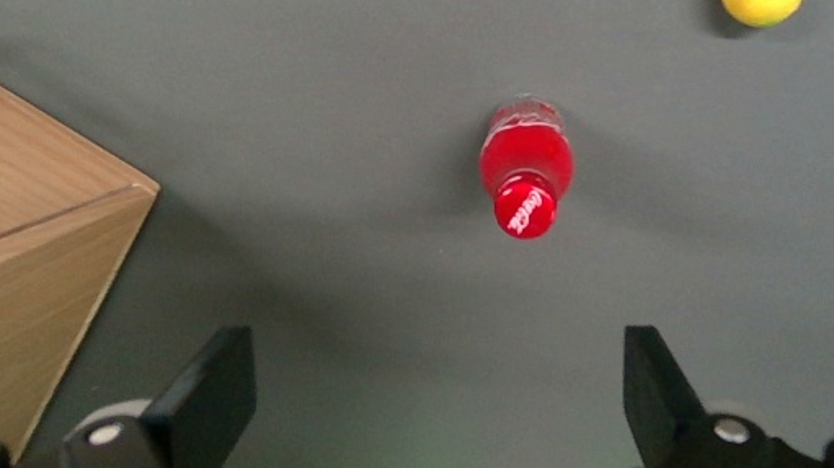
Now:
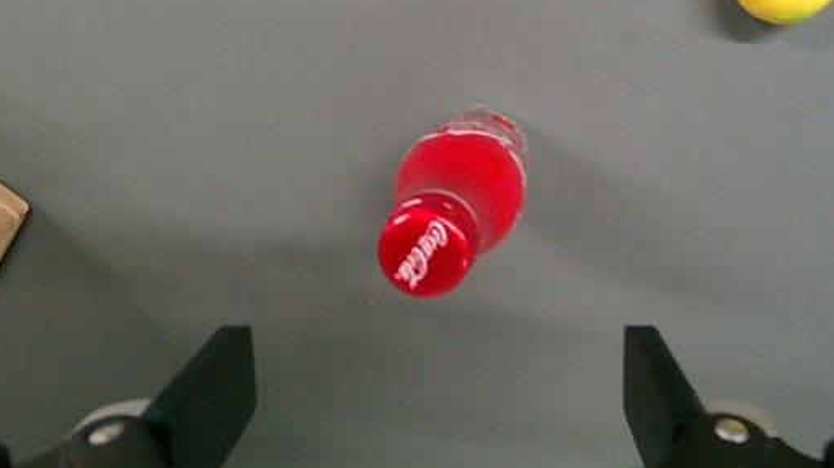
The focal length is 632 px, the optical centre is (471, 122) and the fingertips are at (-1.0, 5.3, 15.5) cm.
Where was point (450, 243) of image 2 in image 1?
[543, 204]
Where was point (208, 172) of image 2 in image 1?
[307, 153]
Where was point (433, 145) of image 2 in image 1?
[511, 135]
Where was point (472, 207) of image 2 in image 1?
[550, 179]
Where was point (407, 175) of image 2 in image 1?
[493, 157]
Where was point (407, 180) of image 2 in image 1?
[494, 161]
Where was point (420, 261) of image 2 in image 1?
[524, 216]
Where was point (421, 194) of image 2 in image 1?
[518, 173]
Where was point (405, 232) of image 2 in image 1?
[513, 198]
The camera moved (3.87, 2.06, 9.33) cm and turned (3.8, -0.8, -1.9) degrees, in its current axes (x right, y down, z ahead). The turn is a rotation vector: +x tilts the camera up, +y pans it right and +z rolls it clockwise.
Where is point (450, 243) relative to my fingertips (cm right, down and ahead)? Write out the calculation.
Match in image 1: (543, 204)
Lens distortion: small
Without the rotation = (543, 204) rotated by (-3.8, 0.8, 1.9) degrees = (549, 250)
Parallax in x = 549 - 450 = 99 px
Pixels from centre = 549 - 471 = 78 px
Depth = (focal length * move right - pixels from centre * move ahead) / parallax = (632 * 3.87 - 78 * 9.33) / 99 = (2445.84 - 727.74) / 99 = 1718.1 / 99 = 17.4 cm
Right of the camera = (x - centre x) * depth / focal length = (450 - 471) * 17.4 / 632 = -0.6 cm
Down from the camera = (y - centre y) * depth / focal length = (243 - 122) * 17.4 / 632 = 3.3 cm
From the fingertips = (right, down, depth) - fingertips = (-0.6, 3.3, 17.4) - (-1.0, 5.3, 15.5) = (0.4, -2.0, 1.9) cm
Would closing now pinch that exact spot? no
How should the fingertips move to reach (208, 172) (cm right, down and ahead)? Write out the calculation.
Match in image 1: (307, 153)
Lens distortion: small
Without the rotation = (307, 153) rotated by (-3.8, 0.8, 1.9) degrees = (314, 190)
Parallax in x = 314 - 208 = 106 px
Pixels from centre = 314 - 471 = -157 px
Depth = (focal length * move right - pixels from centre * move ahead) / parallax = (632 * 3.87 - (-157) * 9.33) / 106 = (2445.84 - (-1464.81)) / 106 = 3910.65 / 106 = 36.9 cm
Right of the camera = (x - centre x) * depth / focal length = (208 - 471) * 36.9 / 632 = -15.4 cm
Down from the camera = (y - centre y) * depth / focal length = (172 - 122) * 36.9 / 632 = 2.9 cm
From the fingertips = (right, down, depth) - fingertips = (-15.4, 2.9, 36.9) - (-1.0, 5.3, 15.5) = (-14.4, -2.4, 21.4) cm
Would closing now pinch that exact spot? no
